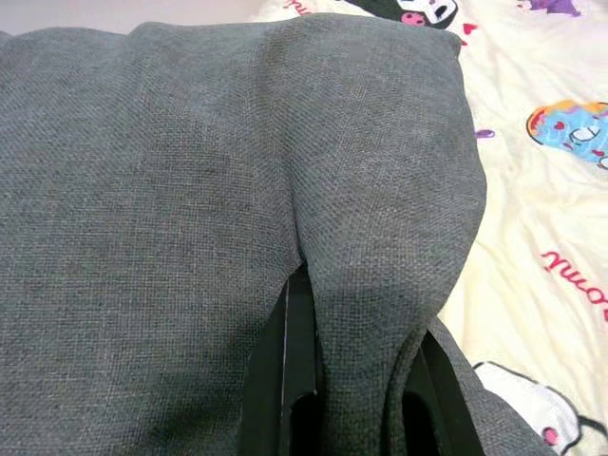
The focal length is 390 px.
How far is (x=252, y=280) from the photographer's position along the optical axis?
0.334 feet

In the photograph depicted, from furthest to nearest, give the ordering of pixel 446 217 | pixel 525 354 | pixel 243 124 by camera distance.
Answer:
1. pixel 525 354
2. pixel 243 124
3. pixel 446 217

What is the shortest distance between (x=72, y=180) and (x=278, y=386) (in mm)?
83

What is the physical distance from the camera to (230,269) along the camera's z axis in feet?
0.333

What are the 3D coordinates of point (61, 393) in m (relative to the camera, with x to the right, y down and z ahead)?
(-0.055, 0.039, 0.087)

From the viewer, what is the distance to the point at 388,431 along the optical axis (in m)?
0.066

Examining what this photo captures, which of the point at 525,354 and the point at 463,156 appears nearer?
the point at 463,156

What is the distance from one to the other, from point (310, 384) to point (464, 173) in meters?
0.072

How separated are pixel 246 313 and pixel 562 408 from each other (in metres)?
0.313

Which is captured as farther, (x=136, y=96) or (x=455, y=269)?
(x=136, y=96)

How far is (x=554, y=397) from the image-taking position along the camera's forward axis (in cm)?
29.8

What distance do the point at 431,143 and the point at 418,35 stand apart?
0.065m

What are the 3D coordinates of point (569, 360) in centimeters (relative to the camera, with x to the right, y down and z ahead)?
(22.0, 11.5, 31.6)

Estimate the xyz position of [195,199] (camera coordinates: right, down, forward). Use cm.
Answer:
(-3.0, -0.7, 10.6)

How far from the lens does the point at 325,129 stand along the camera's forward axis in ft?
0.350

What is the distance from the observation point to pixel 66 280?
9.5 centimetres

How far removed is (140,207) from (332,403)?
7.1cm

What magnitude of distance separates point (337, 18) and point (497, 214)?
332 mm

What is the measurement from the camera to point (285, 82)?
0.404ft

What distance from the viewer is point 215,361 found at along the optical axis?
94 millimetres

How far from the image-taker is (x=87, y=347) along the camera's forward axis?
0.295ft

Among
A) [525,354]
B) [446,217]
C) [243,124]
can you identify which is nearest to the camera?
[446,217]

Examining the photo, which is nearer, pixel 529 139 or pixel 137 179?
pixel 137 179
